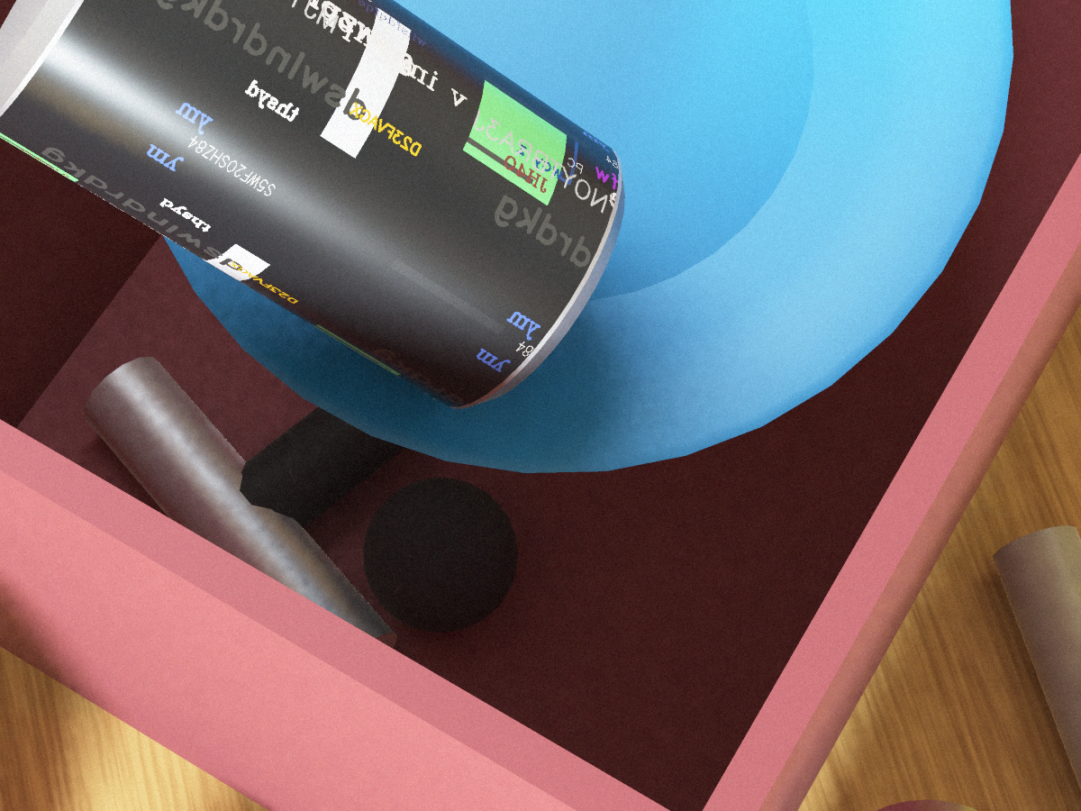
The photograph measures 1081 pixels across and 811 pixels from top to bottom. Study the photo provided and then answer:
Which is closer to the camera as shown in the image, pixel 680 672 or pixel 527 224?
pixel 527 224

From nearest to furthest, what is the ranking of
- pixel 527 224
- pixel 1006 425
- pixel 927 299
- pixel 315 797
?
1. pixel 527 224
2. pixel 315 797
3. pixel 1006 425
4. pixel 927 299

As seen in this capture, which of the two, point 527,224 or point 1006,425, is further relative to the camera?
point 1006,425

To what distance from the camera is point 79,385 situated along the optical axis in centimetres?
65.0

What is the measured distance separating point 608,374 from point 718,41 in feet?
0.28

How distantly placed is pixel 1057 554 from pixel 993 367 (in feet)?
0.67

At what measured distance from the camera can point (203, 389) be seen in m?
0.65

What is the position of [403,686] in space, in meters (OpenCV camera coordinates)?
(-0.024, 0.050, 0.388)

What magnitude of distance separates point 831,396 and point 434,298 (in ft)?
0.77

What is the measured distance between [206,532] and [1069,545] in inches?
9.41

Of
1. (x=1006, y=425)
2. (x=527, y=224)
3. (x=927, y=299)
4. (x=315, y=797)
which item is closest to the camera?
(x=527, y=224)

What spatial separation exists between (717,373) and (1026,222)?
219 mm

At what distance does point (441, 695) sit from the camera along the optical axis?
0.39 m

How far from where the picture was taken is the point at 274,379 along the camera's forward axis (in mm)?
650

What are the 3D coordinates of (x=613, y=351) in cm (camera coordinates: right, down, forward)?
(1.6, -1.2, 49.3)

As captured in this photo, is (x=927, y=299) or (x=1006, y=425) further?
(x=927, y=299)

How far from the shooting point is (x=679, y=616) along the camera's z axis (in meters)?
0.62

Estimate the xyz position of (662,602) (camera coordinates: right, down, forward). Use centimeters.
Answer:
(3.5, 5.6, 62.1)

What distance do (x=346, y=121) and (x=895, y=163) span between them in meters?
0.14

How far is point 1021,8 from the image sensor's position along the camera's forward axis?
69.8 cm

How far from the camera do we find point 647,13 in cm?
51.6

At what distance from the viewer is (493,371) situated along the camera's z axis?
448mm

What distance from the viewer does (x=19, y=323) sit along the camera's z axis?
613mm
